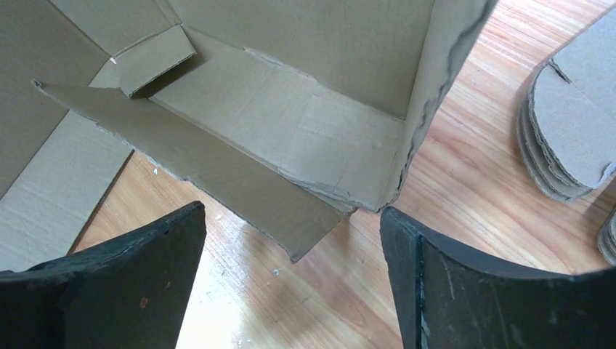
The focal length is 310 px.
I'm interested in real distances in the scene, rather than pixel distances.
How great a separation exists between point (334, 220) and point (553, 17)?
0.174 m

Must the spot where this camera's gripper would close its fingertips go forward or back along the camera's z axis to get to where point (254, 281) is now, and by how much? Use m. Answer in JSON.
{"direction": "forward", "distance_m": 0.020}

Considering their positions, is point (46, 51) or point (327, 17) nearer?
point (327, 17)

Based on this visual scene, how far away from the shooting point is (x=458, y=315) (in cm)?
7.2

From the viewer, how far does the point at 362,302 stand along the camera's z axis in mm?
156

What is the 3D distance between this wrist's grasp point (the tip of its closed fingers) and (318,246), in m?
0.032

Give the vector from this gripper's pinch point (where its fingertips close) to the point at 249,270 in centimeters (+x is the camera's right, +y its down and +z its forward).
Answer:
(-2.5, 3.6, 2.3)

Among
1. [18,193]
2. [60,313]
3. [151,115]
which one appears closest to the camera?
[60,313]

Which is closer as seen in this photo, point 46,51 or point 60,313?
point 60,313

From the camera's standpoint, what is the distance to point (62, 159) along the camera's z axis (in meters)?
0.220

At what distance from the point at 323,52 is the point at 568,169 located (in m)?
0.123

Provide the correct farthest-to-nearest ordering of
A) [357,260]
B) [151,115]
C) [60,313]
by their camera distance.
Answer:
[151,115] → [357,260] → [60,313]

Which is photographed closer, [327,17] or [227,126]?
[327,17]

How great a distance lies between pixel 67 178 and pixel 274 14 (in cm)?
18.1

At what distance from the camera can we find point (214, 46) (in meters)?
0.213

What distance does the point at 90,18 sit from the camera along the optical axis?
200mm

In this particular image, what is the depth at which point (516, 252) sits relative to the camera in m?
0.149

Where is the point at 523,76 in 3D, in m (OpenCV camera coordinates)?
(0.123, -0.054, 0.173)

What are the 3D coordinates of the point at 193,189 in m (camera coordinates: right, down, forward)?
(-0.069, 0.010, 0.194)

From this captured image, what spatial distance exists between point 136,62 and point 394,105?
0.572 ft

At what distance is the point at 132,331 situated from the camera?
87 millimetres

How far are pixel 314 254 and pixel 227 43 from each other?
0.492 ft

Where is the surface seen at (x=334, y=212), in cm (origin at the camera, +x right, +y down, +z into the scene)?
(1.6, 2.1, 16.8)

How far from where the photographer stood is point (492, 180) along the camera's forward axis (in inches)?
6.32

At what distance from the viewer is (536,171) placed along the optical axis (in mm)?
145

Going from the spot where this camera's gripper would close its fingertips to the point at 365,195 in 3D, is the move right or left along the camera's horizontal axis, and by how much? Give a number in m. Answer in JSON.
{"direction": "right", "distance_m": 0.038}

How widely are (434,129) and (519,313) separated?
136 mm
